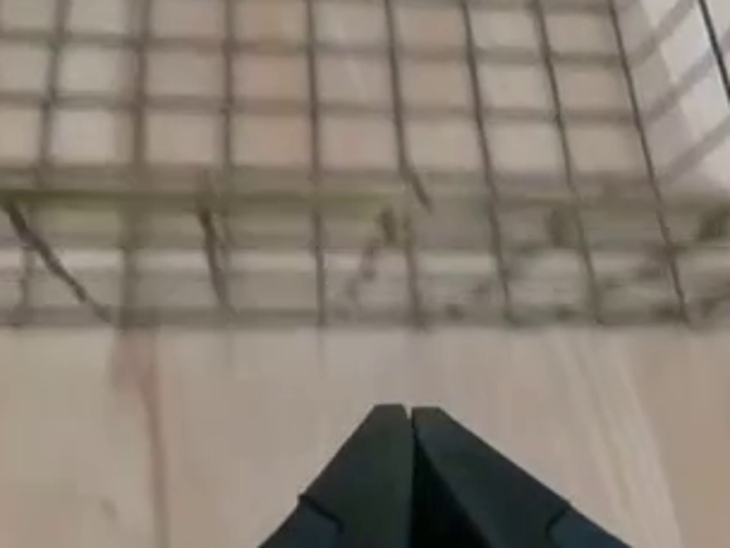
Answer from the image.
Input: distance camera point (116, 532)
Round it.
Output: 8 inches
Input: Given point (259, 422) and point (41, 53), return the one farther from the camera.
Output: point (41, 53)
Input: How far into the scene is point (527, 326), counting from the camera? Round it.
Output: 9 inches
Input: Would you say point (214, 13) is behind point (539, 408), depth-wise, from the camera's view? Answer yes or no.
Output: yes
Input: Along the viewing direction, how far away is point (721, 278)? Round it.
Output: 10 inches
